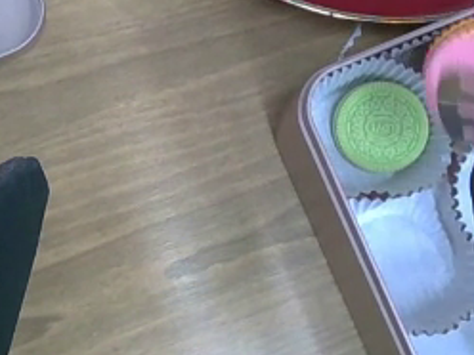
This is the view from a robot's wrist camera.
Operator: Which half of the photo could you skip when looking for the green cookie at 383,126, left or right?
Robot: left
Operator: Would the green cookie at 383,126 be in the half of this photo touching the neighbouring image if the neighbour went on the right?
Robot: yes
